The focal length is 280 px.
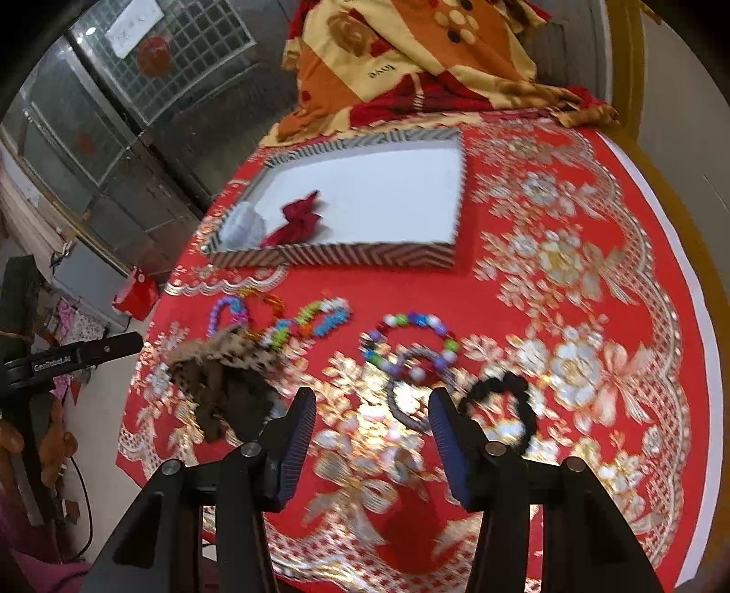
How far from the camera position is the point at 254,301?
30.5cm

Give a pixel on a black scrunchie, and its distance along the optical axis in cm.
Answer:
[500, 411], 18.0 cm

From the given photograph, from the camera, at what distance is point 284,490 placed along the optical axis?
67 mm

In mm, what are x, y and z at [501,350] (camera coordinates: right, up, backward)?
(103, -21, -199)

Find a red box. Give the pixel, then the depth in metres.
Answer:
[137,292], 1.799 metres

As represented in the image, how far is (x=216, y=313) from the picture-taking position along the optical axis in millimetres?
313

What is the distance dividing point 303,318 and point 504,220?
0.743 ft

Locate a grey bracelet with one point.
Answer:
[406, 422]

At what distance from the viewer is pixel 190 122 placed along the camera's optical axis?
69.3cm

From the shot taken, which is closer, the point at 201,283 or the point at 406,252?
the point at 406,252

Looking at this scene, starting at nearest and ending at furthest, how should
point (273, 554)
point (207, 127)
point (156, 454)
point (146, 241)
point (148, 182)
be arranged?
1. point (273, 554)
2. point (156, 454)
3. point (207, 127)
4. point (148, 182)
5. point (146, 241)

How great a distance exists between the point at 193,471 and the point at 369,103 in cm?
59.8

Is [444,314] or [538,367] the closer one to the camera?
[538,367]

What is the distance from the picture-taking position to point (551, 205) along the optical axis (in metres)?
0.244

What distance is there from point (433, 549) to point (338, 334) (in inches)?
7.68

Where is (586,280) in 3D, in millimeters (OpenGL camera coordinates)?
(198, 39, -196)

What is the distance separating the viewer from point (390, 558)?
151 mm

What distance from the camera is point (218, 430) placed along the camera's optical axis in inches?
7.92

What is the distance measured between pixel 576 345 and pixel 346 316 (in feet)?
0.653

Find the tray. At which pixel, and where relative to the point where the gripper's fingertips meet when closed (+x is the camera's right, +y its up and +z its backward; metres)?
(347, 256), offset (-0.021, 0.101, -0.135)

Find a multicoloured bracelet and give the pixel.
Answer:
(411, 342)

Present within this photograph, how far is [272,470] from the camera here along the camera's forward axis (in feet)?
0.229
